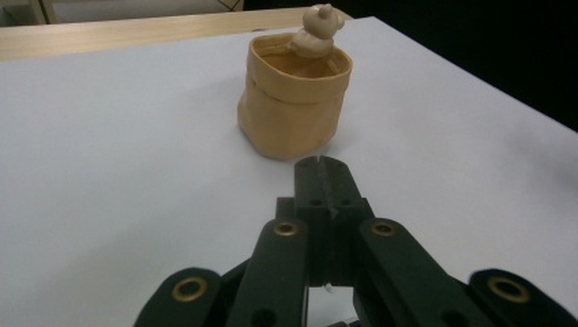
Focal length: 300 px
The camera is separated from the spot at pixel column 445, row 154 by 30.5 cm.
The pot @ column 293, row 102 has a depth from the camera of 19.4 cm.
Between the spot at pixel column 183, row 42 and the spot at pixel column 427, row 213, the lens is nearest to the spot at pixel column 427, row 213.
